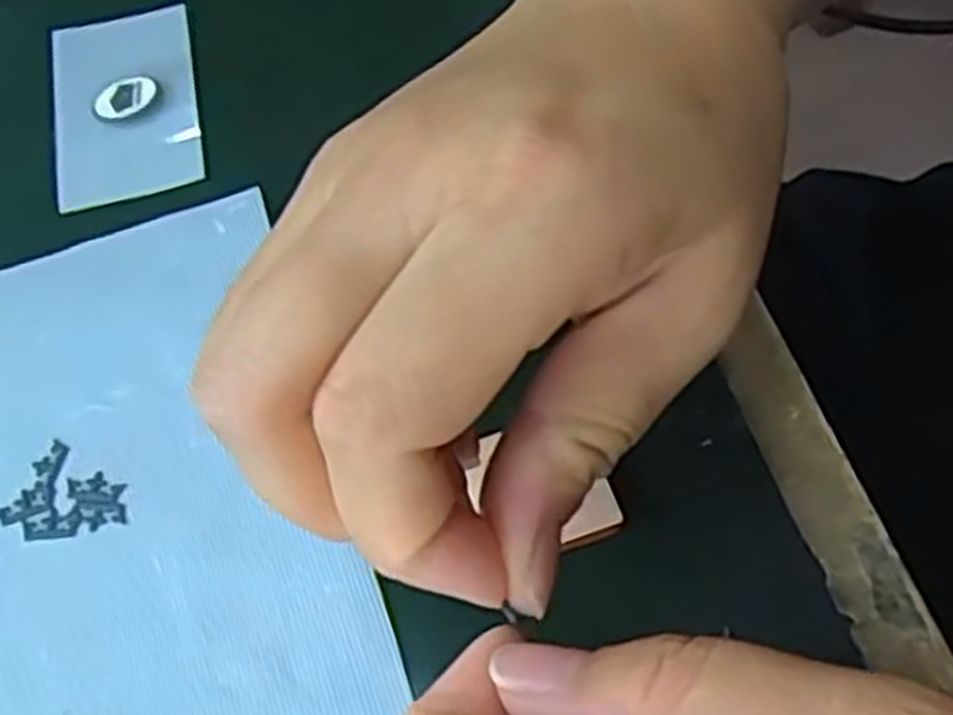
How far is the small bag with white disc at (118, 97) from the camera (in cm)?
30.5
